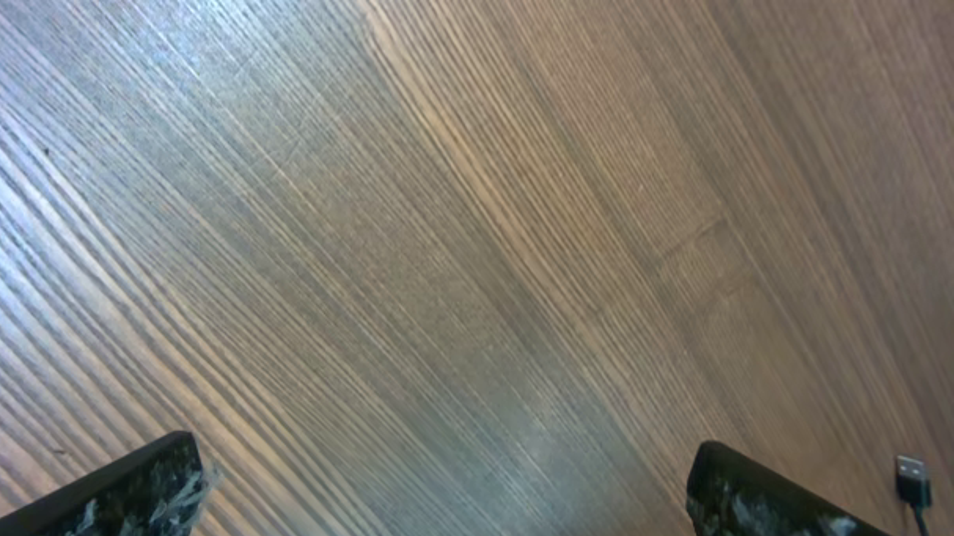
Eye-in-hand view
Please say whether the small plug lies to the right of the robot's hand.

Yes

How far forward is the small plug, measured from the fingertips along where the gripper points?

Around 16.0 cm

